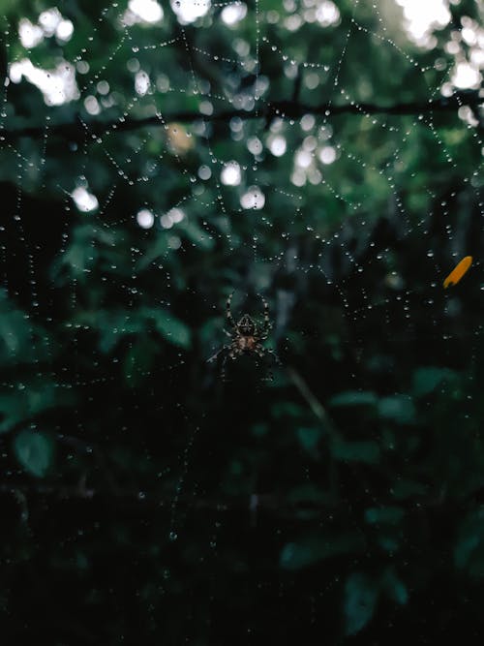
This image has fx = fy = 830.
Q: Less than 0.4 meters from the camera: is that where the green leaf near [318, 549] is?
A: no
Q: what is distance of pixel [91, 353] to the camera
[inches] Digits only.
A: 27.2
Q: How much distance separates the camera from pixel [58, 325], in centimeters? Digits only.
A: 67.5
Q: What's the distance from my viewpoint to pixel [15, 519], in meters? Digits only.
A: 0.693
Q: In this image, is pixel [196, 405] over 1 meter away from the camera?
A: no
